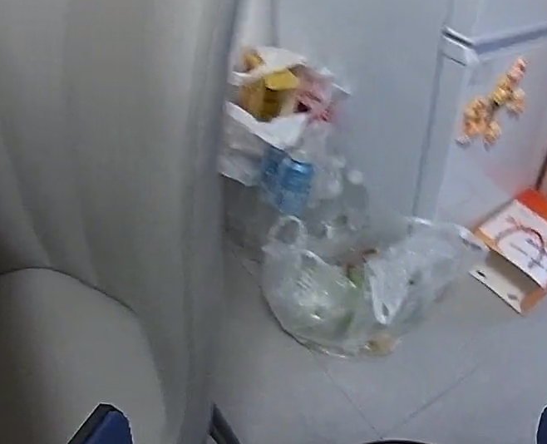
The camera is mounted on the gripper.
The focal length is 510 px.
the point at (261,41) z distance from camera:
1148 mm
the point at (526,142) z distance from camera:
1020 mm
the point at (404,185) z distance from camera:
992 mm
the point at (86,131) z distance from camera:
454 mm
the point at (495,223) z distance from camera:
1089 mm
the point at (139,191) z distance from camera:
380 mm
